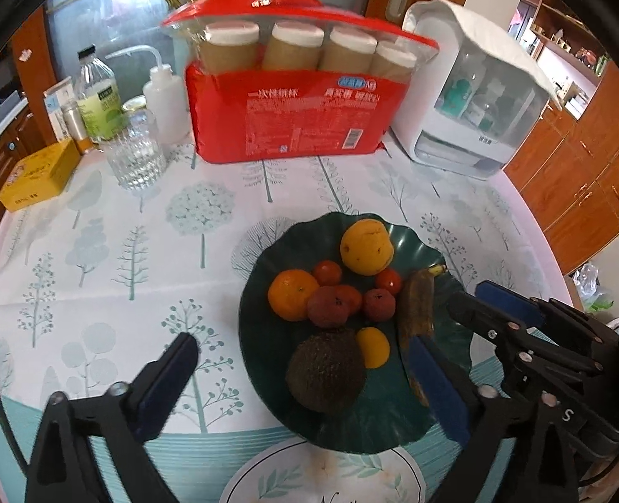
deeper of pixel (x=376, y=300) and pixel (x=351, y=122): Pixel (x=351, y=122)
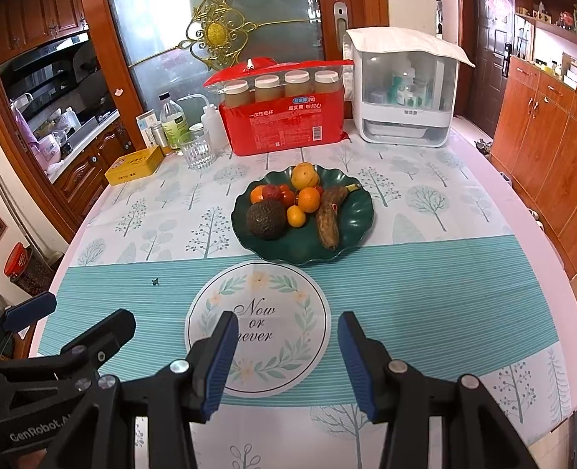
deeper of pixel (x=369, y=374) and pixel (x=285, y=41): Pixel (x=285, y=41)
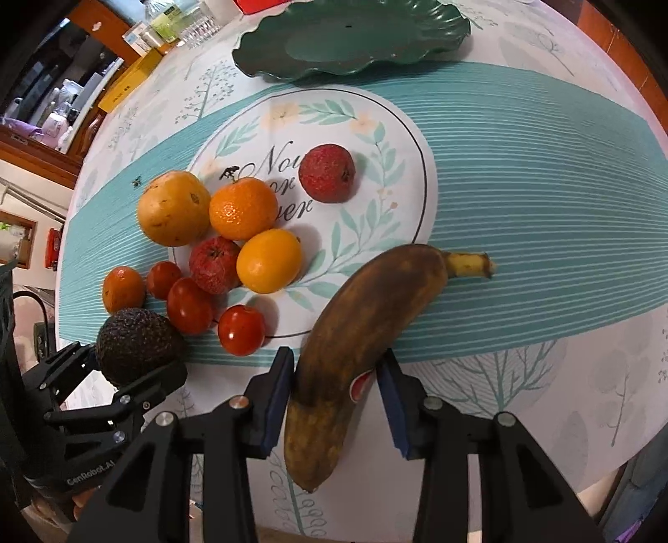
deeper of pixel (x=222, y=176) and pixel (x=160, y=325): Pixel (x=222, y=176)
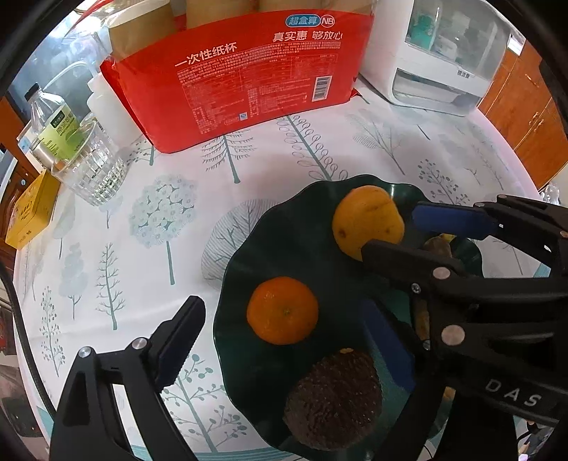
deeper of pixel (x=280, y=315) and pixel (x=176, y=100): Pixel (x=176, y=100)
